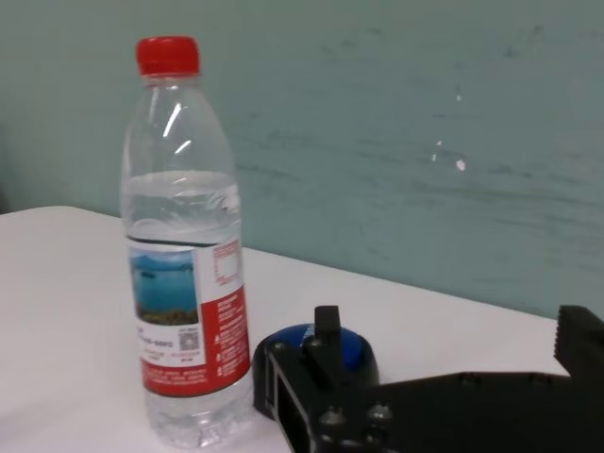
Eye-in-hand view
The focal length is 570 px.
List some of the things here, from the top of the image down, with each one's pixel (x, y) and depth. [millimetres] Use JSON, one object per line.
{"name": "clear plastic water bottle", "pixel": [181, 217], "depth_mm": 293}
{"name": "blue and black object", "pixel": [356, 362], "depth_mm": 356}

